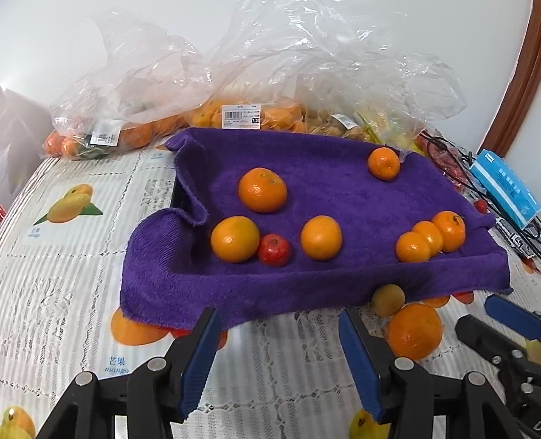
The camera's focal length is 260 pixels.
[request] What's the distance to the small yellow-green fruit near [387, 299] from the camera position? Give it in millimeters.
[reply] Approximately 158 mm
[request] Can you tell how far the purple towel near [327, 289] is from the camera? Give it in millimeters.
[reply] Approximately 159 mm
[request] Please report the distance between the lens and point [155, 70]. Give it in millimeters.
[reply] Approximately 222 mm
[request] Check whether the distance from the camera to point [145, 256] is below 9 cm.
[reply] No
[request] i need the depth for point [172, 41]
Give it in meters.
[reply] Approximately 0.205 m
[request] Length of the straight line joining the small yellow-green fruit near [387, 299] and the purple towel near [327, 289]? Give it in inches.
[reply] Approximately 1.7 in
